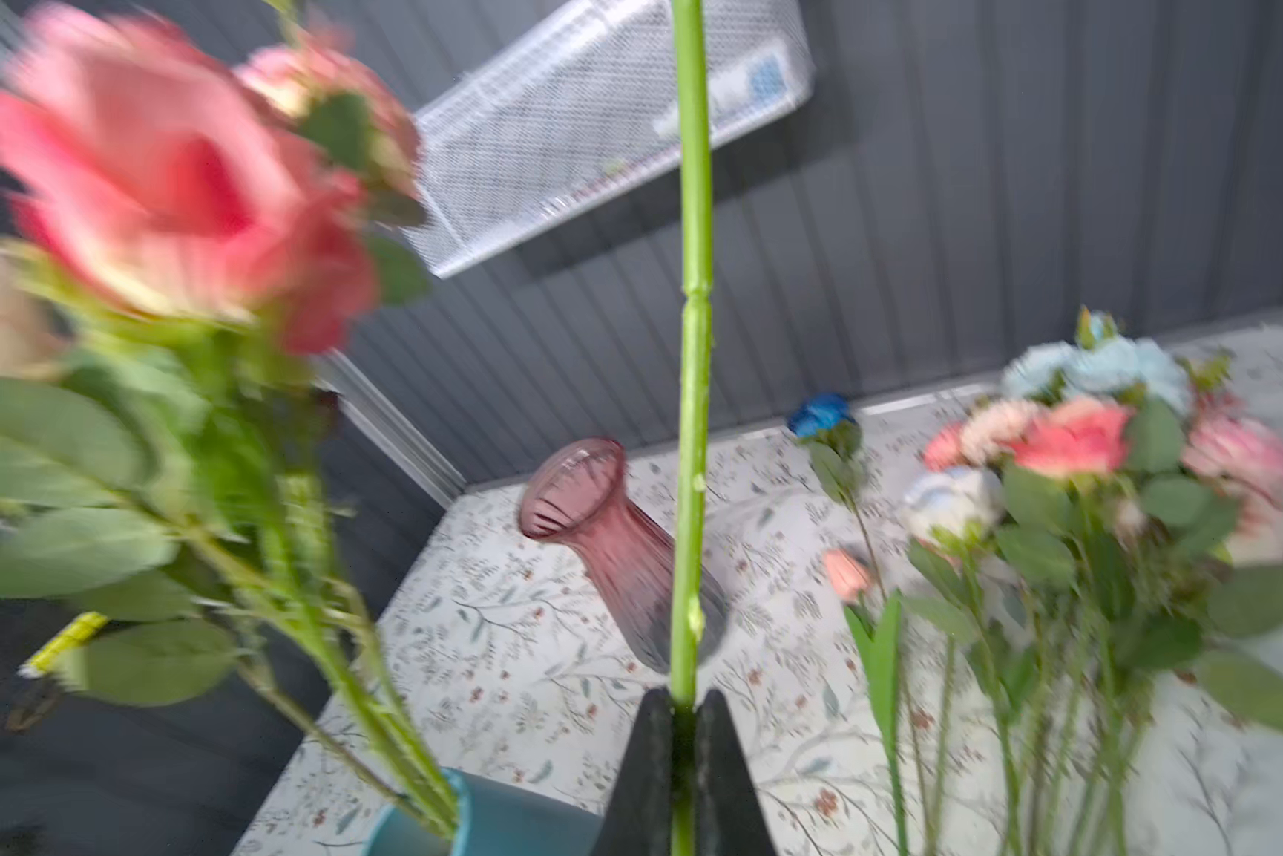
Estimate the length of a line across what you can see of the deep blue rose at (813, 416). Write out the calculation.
Physical size ≈ 7.1 cm
Edge pixels: (788, 424), (849, 405)
Size in the image = √((849 − 788)² + (424 − 405)²) = 64 px
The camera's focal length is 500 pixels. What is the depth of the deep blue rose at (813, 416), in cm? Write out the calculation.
Distance = focal length × physical size / size in the image = 500 × 7.1 / 64 = 55.5 cm
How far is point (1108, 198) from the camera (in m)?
0.453
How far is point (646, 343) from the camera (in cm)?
67.5
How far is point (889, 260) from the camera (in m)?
0.533
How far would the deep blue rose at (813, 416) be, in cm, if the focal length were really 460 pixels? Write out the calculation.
Distance = focal length × physical size / size in the image = 460 × 7.1 / 64 = 51.0 cm
